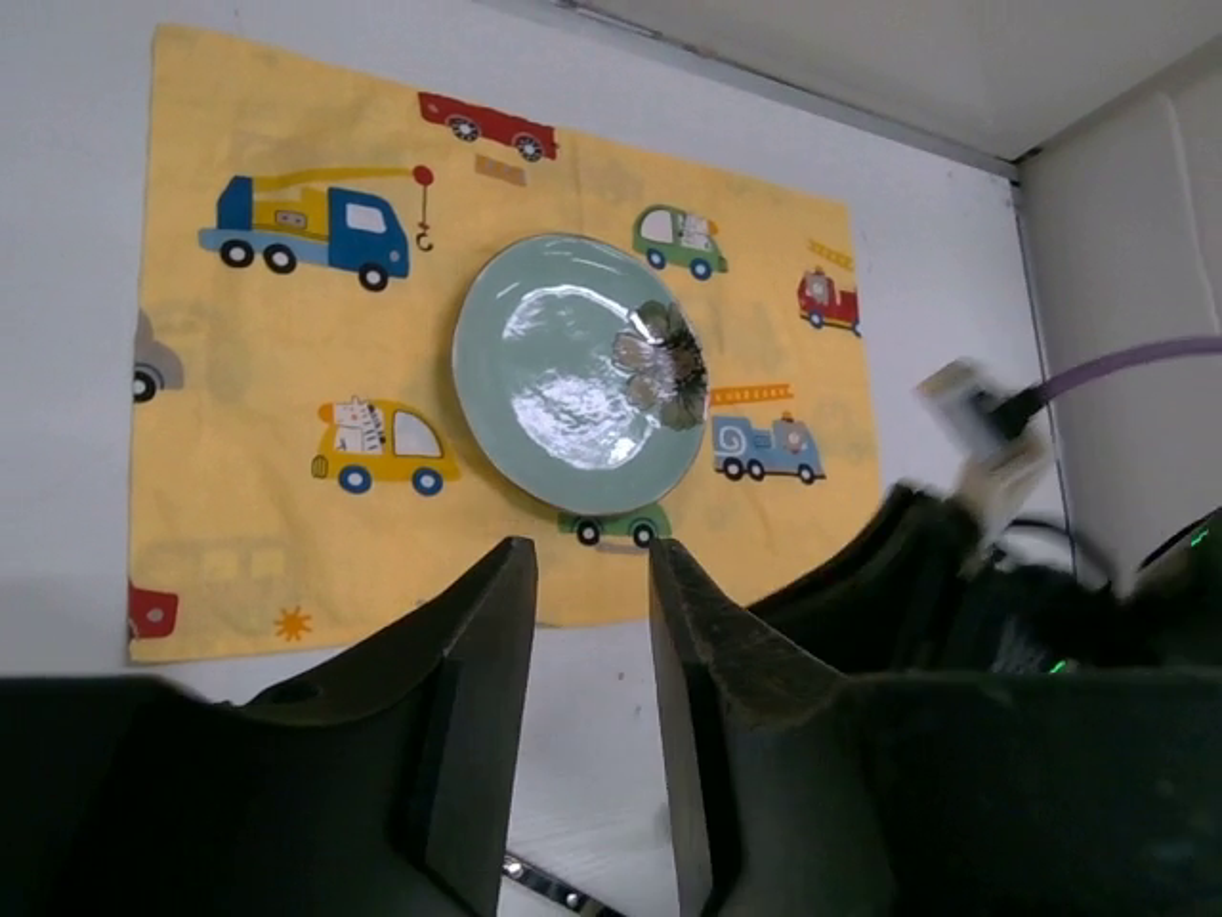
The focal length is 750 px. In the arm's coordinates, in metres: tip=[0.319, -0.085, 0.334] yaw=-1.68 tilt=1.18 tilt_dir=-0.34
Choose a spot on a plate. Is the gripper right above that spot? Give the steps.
Plate: pixel (579, 362)
Spot straight below the gripper: (330, 614)
Offset right in the image ≈ 0.152 m
Offset up in the image ≈ 0.177 m
Image right, in the arm's axes = (cos(yaw), sin(yaw)) = (cos(-1.68), sin(-1.68)) = (-0.109, -0.994)
Image up, in the arm's axes = (-sin(yaw), cos(yaw)) = (0.994, -0.109)
Move = offset right * image right + offset up * image up = 0.152 * (-0.109, -0.994) + 0.177 * (0.994, -0.109) = (0.159, -0.170) m
New position = tip + move = (0.319, -0.085) + (0.159, -0.170) = (0.478, -0.255) m
Length of the move = sqrt(0.159^2 + (-0.170)^2) = 0.233 m
Lined up (within 0.02 m)? 0.233 >= 0.02, so no
